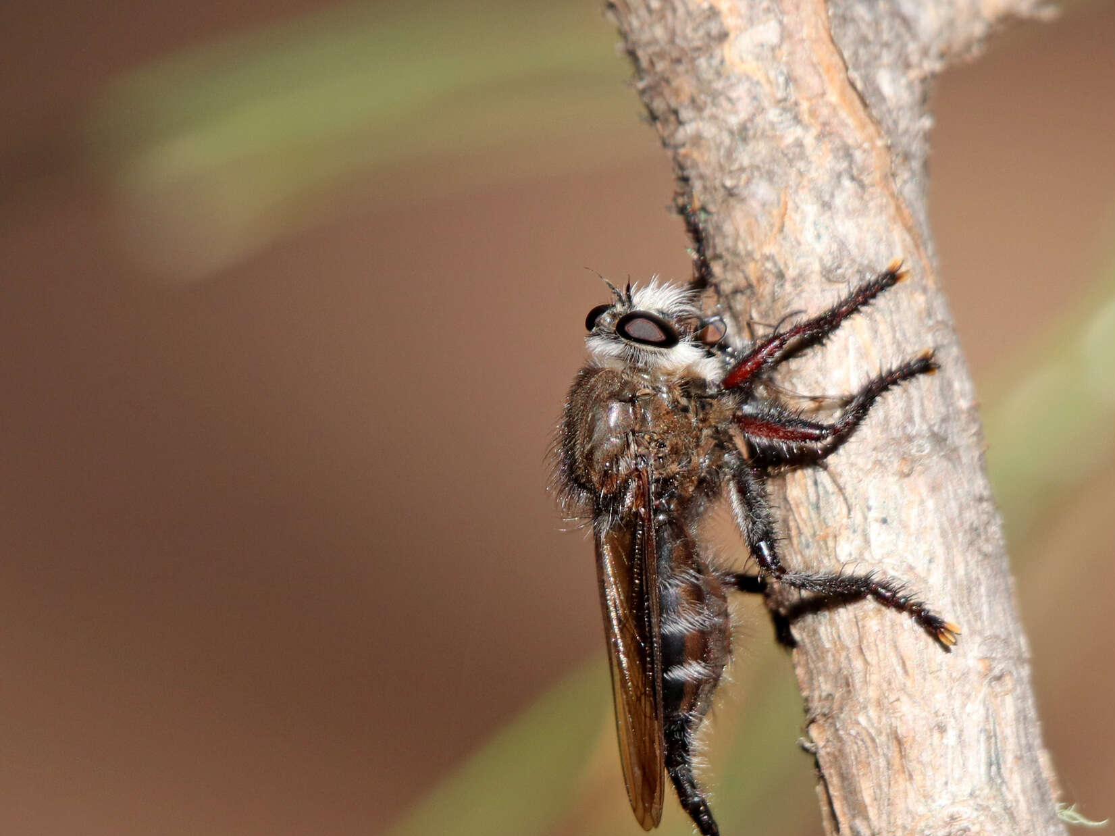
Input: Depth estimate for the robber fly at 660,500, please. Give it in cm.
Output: 7.1 centimetres
